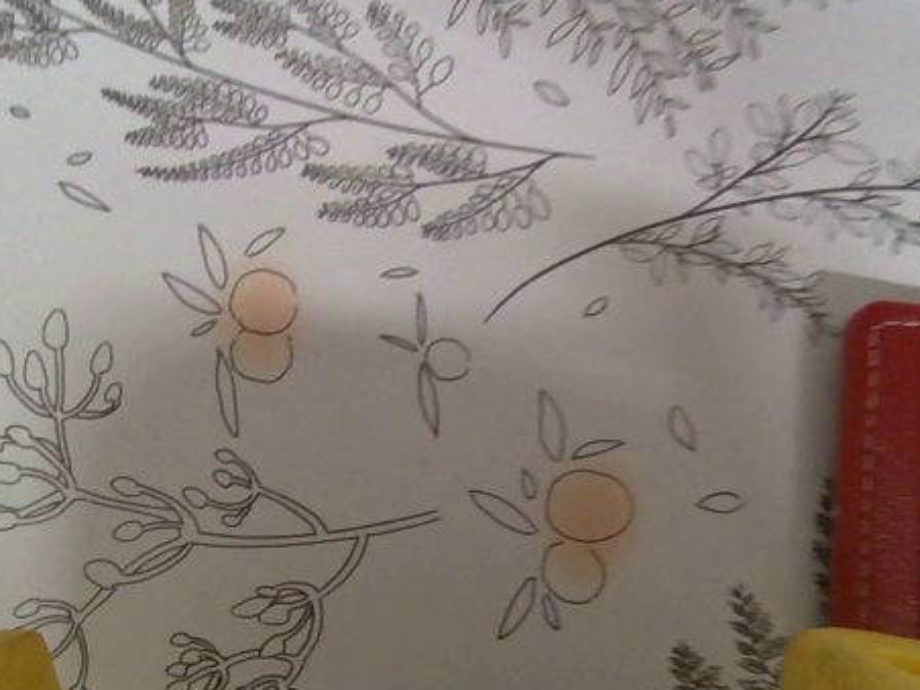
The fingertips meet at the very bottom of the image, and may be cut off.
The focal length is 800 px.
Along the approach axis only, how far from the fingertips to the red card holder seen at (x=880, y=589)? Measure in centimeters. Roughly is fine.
2 centimeters

